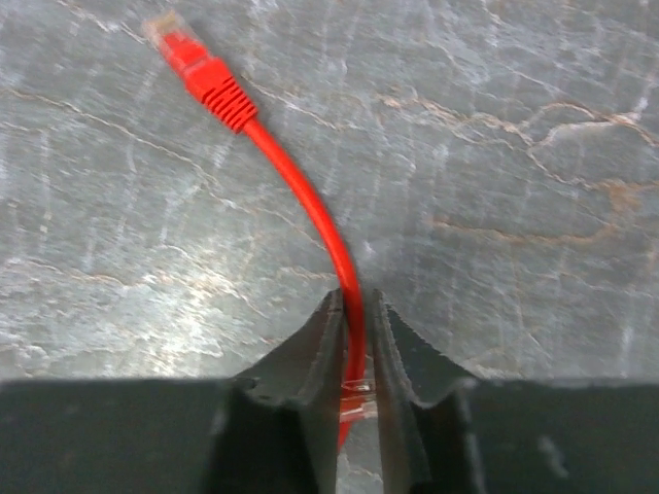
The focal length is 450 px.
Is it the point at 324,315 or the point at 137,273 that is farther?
the point at 137,273

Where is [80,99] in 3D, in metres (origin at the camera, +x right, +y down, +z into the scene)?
(-0.086, -0.051, 0.160)

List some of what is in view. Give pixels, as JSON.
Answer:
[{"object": "red cable", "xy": [320, 221]}]

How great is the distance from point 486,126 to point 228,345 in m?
0.118

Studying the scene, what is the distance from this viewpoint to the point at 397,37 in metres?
0.153

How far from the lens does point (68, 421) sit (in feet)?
0.111

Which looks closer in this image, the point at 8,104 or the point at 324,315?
the point at 324,315

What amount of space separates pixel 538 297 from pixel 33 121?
7.33 inches

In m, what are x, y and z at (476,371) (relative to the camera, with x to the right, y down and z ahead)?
(0.051, 0.043, 0.152)

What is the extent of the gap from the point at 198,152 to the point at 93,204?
41 millimetres

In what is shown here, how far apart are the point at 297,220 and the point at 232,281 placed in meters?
0.031

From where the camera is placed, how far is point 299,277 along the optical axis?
0.156m

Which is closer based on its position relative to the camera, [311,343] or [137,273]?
[311,343]

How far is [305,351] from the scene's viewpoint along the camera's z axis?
92 mm

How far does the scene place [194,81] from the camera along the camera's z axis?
15.2 cm

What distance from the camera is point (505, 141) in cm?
15.1

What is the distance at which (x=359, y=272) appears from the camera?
6.08 inches

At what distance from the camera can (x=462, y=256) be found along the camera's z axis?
152 millimetres
